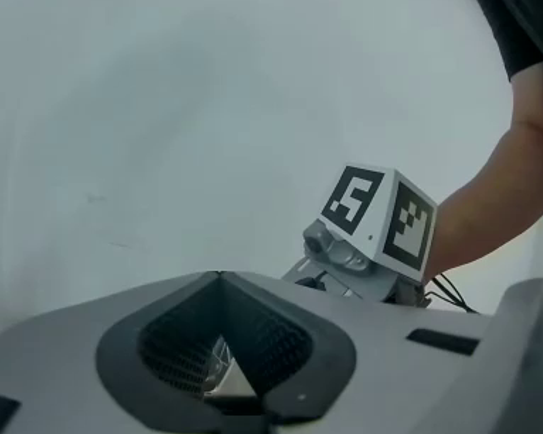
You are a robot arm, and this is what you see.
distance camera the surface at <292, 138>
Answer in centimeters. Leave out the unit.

52.3

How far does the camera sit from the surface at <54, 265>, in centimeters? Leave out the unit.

38.8

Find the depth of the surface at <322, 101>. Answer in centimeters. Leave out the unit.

53.3

